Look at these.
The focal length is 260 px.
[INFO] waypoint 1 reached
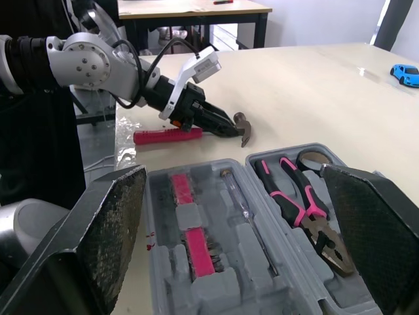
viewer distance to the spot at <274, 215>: 10.1 in
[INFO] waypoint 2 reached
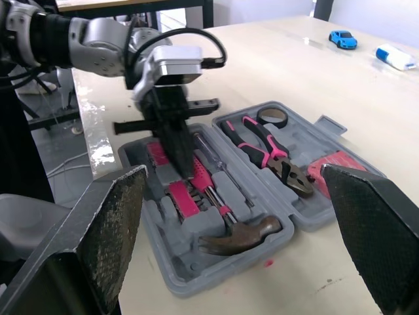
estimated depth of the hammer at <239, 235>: 8.6 in
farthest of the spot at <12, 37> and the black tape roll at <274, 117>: the black tape roll at <274, 117>
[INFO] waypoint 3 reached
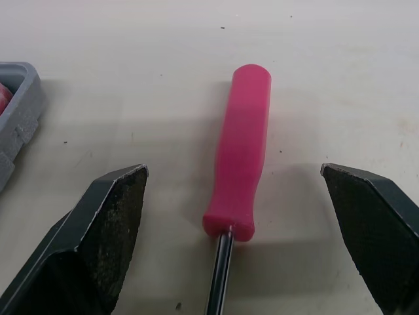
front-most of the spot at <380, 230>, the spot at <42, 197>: the spot at <380, 230>
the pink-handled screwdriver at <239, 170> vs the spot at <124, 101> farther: the spot at <124, 101>
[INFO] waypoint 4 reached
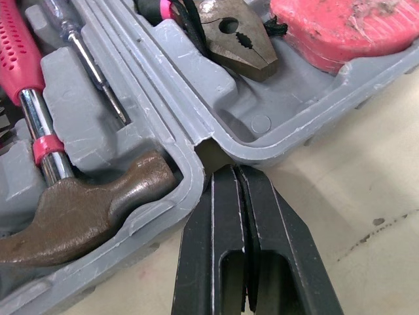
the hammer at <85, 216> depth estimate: 3.2 in
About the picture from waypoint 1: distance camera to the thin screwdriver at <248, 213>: 10.4 in
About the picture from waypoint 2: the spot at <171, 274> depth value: 7.6 in
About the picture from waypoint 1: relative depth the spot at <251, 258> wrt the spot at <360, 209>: 5.7 in
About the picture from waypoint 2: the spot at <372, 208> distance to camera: 2.8 in
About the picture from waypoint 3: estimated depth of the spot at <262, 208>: 4.1 in
